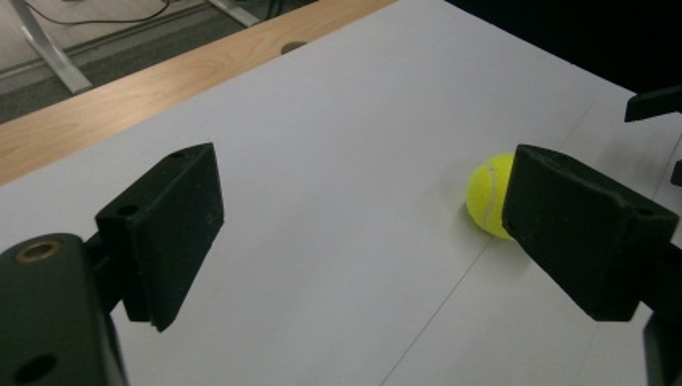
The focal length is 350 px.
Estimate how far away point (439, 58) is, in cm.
44.4
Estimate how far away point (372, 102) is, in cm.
37.4
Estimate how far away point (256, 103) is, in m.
0.354
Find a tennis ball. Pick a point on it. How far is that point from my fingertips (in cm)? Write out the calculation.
Where the fingertips would meet: at (356, 177), depth ≈ 10.8 cm
Tennis ball: at (489, 180), depth ≈ 25.6 cm
Ahead = object depth − fingertip depth = 25.6 − 10.8 = 14.8 cm
Right of the fingertips ≈ 10.4 cm
Down from the fingertips ≈ -0.4 cm
Straight-line distance = √(ahead² + right² + down²) = √(14.8² + 10.4² + (-0.4)²) = 18.1 cm
